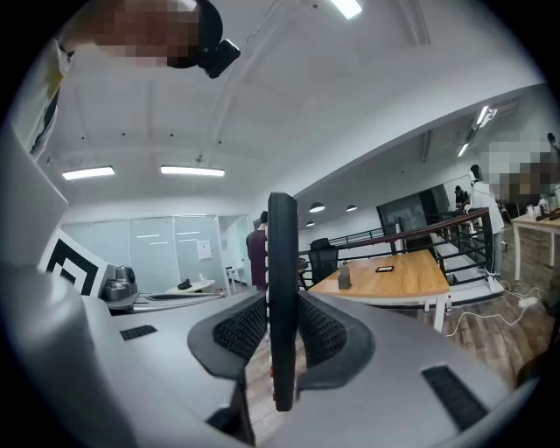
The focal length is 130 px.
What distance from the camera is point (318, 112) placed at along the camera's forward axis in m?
2.215

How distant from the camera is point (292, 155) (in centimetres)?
299.8

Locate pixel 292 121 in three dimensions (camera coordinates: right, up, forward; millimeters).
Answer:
(300, 2539, 2789)

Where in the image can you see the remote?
(283, 279)

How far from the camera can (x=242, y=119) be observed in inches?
98.94

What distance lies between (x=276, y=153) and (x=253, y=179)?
141.2 centimetres

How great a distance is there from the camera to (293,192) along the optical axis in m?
3.067

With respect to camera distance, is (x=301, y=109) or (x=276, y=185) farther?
(x=276, y=185)

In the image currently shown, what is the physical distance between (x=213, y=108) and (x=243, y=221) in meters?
3.414

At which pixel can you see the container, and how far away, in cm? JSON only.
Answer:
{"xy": [345, 277], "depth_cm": 103.8}

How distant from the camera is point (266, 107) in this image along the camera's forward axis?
2323 millimetres

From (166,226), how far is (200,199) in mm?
1265

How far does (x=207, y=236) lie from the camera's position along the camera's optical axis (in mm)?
3547

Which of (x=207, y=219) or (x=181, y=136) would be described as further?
(x=207, y=219)

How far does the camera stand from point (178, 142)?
247.0 centimetres

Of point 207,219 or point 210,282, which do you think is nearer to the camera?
point 210,282

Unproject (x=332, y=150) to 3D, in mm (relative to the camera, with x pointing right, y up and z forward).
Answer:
(982, 1353, 2192)

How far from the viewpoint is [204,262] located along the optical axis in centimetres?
329.1

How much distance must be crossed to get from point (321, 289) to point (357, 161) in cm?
208.5
